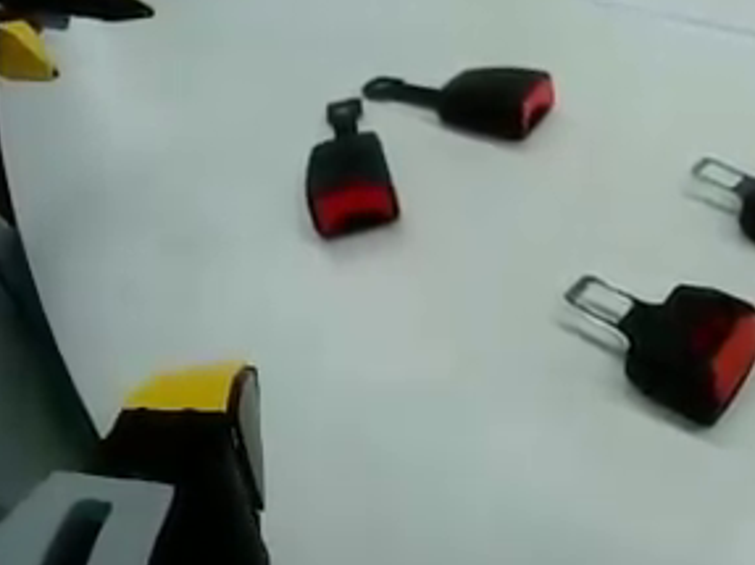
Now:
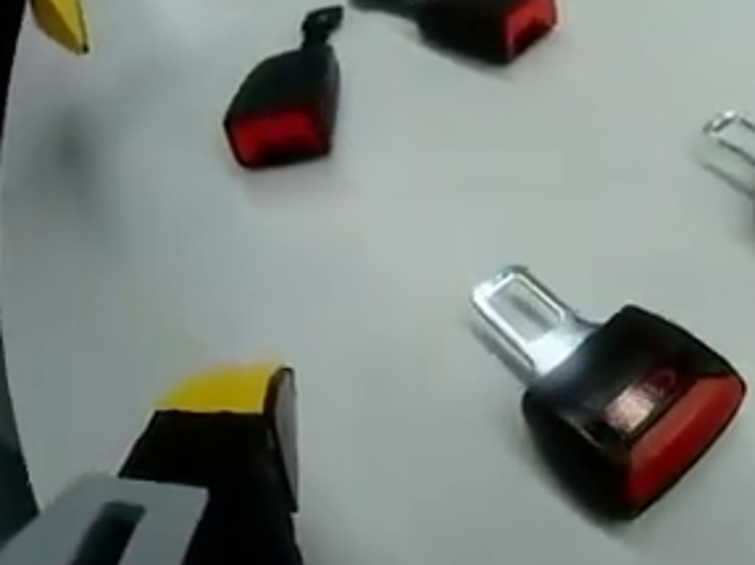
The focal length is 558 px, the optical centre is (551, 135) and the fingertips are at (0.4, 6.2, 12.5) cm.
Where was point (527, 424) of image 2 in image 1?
[627, 374]
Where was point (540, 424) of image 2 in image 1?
[641, 370]
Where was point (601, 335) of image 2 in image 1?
[669, 303]
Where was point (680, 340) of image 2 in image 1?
[720, 297]
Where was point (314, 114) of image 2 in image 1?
[384, 186]
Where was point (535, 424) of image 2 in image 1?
[635, 372]
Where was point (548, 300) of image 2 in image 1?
[616, 295]
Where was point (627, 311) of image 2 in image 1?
[679, 289]
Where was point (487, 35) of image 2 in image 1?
[504, 117]
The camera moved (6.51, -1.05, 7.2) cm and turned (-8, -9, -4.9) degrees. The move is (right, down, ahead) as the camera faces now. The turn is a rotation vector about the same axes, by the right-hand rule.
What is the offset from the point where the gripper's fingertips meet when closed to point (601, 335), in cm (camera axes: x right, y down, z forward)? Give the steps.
In image 1: (669, 303)
Lens distortion: small
Corrected for the turn = (669, 303) rotated by (8, 9, 4.9) degrees = (747, 240)
Parallax in x = 747 - 601 = 146 px
Pixels from centre = 747 - 551 = 196 px
Depth = (focal length × move right - pixels from centre × move ahead) / parallax = (558 × 6.51 - 196 × 7.2) / 146 = (3632.58 - 1411.2) / 146 = 2221.38 / 146 = 15.2 cm
Right of the camera ≈ 1.4 cm
Down from the camera ≈ 5.7 cm
Offset = (right, down, depth) - fingertips = (1.4, 5.7, 15.2) - (0.4, 6.2, 12.5) = (1.0, -0.5, 2.7) cm
Would closing now pinch that exact spot? no
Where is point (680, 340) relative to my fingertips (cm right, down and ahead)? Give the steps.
In image 1: (720, 297)
Lens distortion: large, but it mostly cancels out here
Corrected for the turn = (720, 297) rotated by (8, 9, 4.9) degrees = (802, 240)
Parallax in x = 802 - 680 = 122 px
Pixels from centre = 802 - 551 = 251 px
Depth = (focal length × move right - pixels from centre × move ahead) / parallax = (558 × 6.51 - 251 × 7.2) / 122 = (3632.58 - 1807.2) / 122 = 1825.38 / 122 = 15.0 cm
Right of the camera ≈ 3.7 cm
Down from the camera ≈ 5.9 cm
Offset = (right, down, depth) - fingertips = (3.7, 5.9, 15.0) - (0.4, 6.2, 12.5) = (3.3, -0.3, 2.5) cm
Would closing now pinch that exact spot? no
